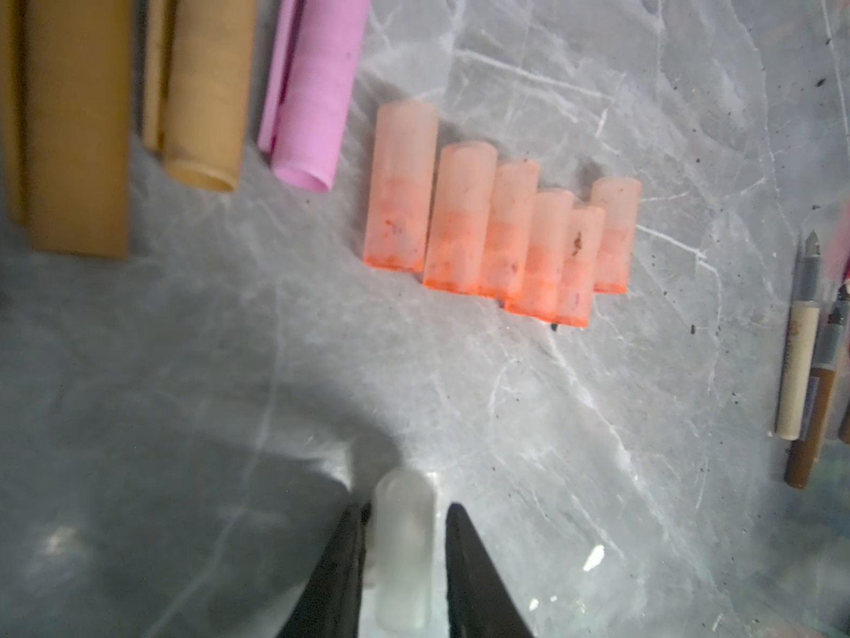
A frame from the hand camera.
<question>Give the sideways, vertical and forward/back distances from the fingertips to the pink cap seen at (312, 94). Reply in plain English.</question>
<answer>To get to the pink cap seen at (312, 94): 0.02 m to the left, 0.09 m up and 0.02 m forward.</answer>
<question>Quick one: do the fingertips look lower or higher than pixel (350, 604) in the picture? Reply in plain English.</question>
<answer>The fingertips are higher in the picture.</answer>
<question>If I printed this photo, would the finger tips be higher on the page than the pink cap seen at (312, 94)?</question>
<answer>No.</answer>
